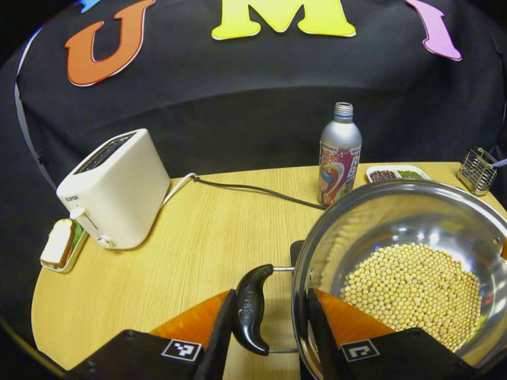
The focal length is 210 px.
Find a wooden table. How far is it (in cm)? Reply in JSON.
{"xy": [188, 252], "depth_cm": 28.8}
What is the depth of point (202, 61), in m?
0.358
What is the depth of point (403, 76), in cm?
40.1
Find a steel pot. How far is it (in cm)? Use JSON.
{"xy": [411, 252], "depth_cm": 19.5}
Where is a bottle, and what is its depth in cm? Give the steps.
Pixel: (339, 153)
Opposite edges: (319, 153), (360, 155)
Size in pixels = sqrt((360 - 319)^2 + (155 - 153)^2) = 41 px
Real size: about 5.6 cm
Depth = focal length * real size / size in pixels = 210 * 5.6 / 41 = 28.7 cm
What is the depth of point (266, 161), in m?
0.563
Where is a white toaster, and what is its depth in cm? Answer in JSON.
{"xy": [118, 186], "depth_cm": 24.4}
